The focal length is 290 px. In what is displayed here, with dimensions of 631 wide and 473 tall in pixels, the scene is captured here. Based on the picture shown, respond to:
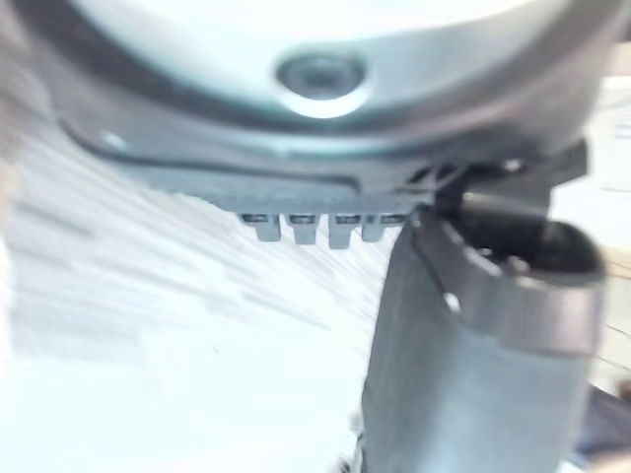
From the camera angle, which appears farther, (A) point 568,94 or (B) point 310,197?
(B) point 310,197

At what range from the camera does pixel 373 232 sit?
136 millimetres

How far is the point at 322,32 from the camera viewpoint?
1.56 inches

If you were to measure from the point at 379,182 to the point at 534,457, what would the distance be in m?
0.060

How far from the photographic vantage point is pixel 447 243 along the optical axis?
61mm

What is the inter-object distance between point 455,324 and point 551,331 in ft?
0.046

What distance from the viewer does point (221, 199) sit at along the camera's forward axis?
0.083 m

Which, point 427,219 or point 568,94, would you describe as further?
point 427,219

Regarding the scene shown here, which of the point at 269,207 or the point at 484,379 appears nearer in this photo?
the point at 484,379

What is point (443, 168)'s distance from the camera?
0.184ft

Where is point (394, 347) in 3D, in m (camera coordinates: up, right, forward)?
(-0.024, 0.016, 0.072)

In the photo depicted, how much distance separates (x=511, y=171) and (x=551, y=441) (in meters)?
0.050

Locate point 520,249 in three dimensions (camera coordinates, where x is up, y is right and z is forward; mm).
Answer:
(0, 39, 60)

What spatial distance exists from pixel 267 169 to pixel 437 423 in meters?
0.062

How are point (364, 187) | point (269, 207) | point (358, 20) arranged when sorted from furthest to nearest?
1. point (269, 207)
2. point (364, 187)
3. point (358, 20)

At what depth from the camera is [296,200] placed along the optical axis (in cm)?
7.9

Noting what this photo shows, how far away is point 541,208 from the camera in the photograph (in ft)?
0.187

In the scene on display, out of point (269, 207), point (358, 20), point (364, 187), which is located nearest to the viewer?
point (358, 20)

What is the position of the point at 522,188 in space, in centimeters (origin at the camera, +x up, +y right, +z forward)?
(1.2, 3.7, 5.7)

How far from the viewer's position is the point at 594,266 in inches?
1.90

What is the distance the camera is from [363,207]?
0.085m

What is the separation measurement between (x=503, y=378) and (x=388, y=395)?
1.26 inches

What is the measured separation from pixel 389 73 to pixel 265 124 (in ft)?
0.071
